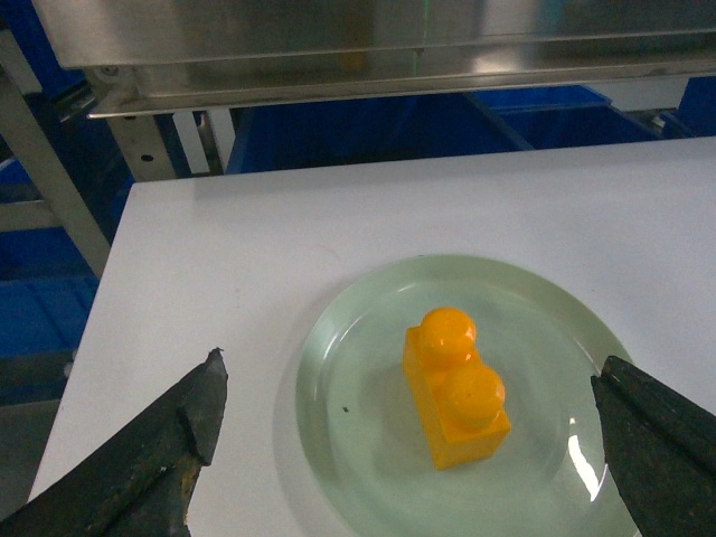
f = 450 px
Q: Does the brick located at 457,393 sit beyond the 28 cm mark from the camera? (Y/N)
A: N.
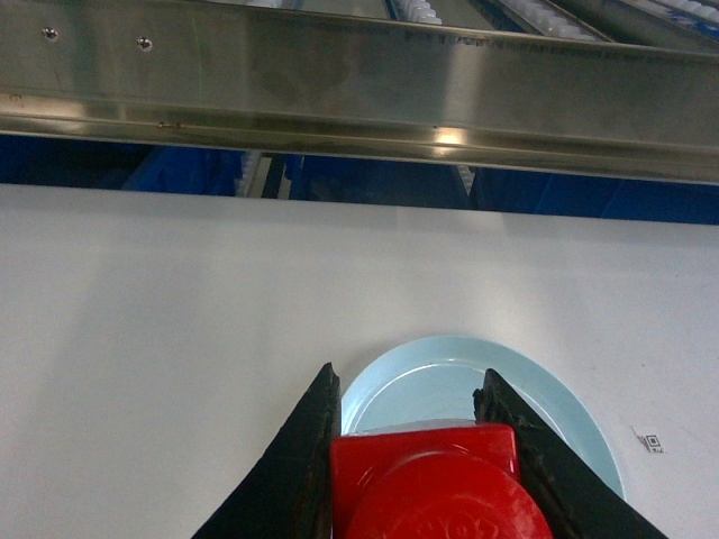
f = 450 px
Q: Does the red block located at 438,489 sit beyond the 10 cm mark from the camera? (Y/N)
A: N.
